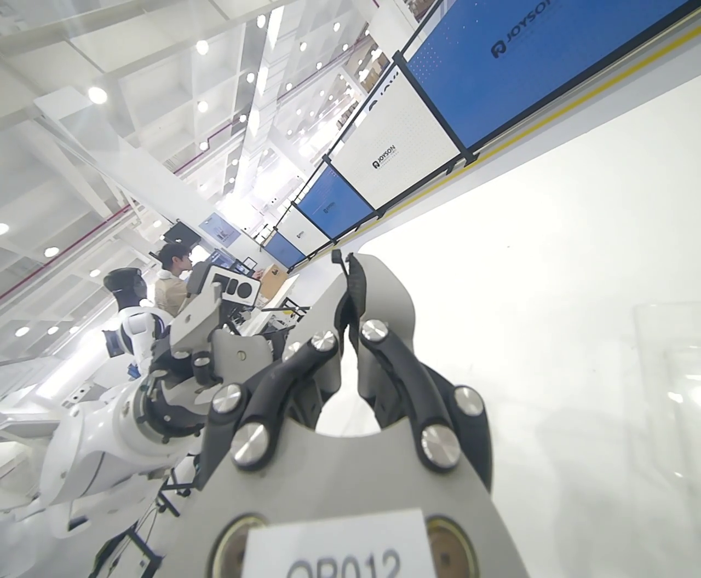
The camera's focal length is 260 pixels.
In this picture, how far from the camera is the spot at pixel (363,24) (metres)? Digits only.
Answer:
7.180
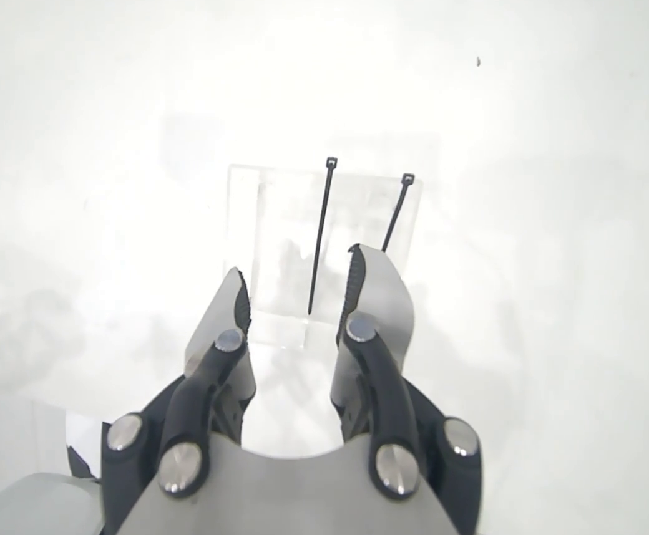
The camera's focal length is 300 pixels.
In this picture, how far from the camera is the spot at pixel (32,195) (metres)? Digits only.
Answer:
0.189
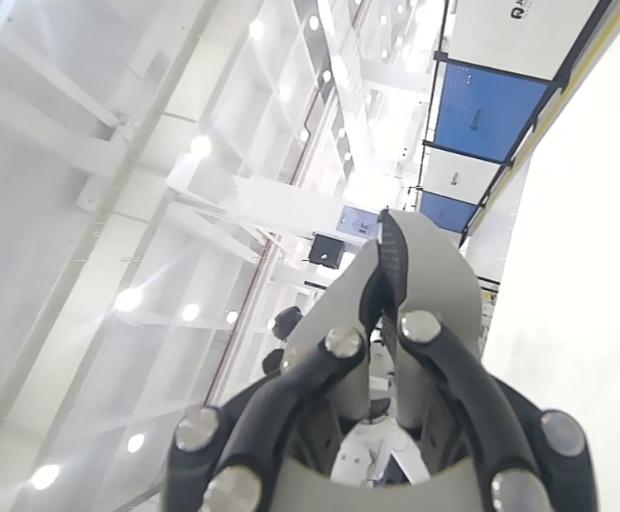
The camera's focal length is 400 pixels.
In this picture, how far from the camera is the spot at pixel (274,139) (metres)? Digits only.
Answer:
7.947
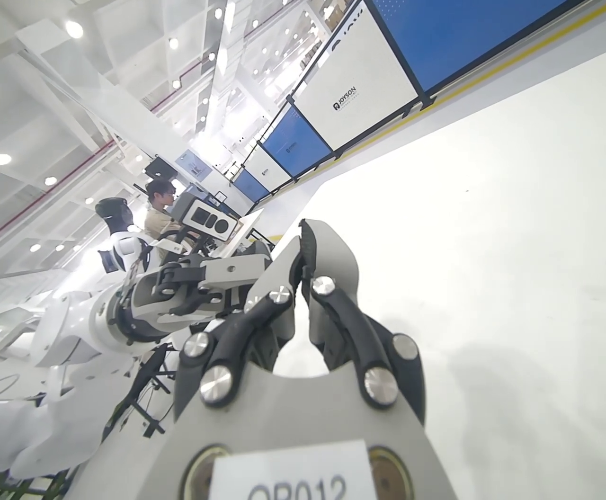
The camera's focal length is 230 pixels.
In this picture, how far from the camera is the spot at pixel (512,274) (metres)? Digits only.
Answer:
0.199
